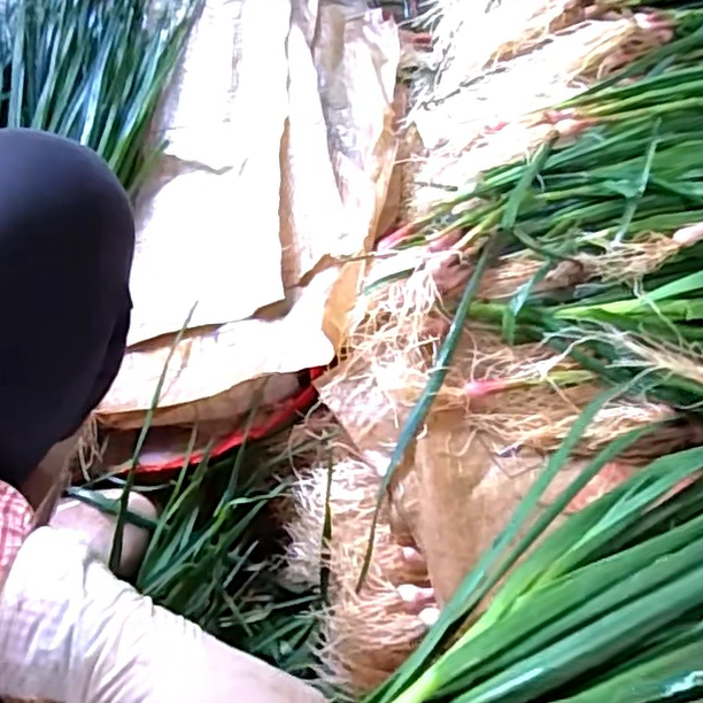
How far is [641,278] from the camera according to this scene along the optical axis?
0.526 m

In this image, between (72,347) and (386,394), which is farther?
(386,394)

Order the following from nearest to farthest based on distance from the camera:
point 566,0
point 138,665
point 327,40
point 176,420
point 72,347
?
point 138,665 < point 72,347 < point 176,420 < point 566,0 < point 327,40

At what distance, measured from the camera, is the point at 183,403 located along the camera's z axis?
0.602m

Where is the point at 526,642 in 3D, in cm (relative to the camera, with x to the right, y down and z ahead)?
(7.0, 12.0, 32.6)

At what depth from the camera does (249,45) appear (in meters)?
0.741

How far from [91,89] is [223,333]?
35.3 centimetres

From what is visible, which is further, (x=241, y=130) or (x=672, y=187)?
(x=241, y=130)

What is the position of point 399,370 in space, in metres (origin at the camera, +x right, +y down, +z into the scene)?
(0.029, 0.009, 0.512)

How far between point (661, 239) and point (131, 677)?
0.442 meters

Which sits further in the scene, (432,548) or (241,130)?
(241,130)

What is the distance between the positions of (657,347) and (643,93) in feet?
0.759

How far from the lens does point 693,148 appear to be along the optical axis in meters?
0.554

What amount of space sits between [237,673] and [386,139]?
1.717 ft

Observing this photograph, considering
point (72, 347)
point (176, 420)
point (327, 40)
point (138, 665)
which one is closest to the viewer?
point (138, 665)

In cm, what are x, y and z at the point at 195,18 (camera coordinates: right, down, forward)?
(-19.2, -40.8, 77.1)

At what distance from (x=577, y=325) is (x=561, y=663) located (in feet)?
0.809

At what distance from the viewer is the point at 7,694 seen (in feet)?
0.981

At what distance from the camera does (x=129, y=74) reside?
73.4 cm

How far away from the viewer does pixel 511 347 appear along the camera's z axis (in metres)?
0.527

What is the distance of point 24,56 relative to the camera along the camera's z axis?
701 millimetres

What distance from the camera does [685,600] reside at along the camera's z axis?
1.090ft

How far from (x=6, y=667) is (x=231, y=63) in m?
0.654
